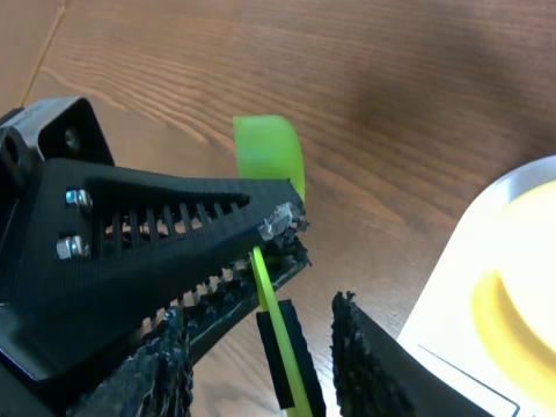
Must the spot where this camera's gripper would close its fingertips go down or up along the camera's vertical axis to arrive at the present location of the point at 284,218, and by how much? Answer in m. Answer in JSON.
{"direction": "up", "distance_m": 0.032}

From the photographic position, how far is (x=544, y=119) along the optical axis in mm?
272

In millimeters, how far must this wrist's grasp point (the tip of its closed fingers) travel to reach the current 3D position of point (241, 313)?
16

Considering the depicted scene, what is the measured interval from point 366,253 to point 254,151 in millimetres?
206

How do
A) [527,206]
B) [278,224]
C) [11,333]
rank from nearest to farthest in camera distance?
[11,333] → [278,224] → [527,206]

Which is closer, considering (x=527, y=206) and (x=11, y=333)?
(x=11, y=333)

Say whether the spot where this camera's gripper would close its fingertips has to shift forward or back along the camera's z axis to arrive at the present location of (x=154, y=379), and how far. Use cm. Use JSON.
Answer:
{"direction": "back", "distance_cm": 2.2}

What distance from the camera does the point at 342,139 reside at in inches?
13.28

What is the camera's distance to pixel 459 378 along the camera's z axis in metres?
0.25

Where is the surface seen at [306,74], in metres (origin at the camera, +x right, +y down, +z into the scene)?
(0.027, -0.130, 0.368)

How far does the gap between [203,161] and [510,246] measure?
293 mm

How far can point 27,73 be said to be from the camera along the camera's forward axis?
2.038 ft

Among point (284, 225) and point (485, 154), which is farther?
point (485, 154)

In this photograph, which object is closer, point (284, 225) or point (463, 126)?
point (284, 225)

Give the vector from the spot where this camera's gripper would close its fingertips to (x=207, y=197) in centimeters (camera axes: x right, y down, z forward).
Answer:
(-1.3, -3.8, 1.6)

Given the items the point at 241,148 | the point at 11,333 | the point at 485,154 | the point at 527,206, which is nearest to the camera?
the point at 11,333

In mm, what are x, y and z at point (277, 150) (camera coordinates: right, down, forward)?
(0, -19, 125)

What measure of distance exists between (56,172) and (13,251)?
35 mm

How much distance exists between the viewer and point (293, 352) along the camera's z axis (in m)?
0.08

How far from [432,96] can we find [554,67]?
7.7 centimetres

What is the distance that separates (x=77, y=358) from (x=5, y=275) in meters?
0.02

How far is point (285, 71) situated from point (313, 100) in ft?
0.16

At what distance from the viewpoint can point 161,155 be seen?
0.44 meters

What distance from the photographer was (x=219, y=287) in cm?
11.0

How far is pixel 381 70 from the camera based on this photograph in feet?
1.09

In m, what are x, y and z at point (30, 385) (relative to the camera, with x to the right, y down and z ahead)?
(-0.051, 0.036, 0.073)

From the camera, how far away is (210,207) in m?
0.11
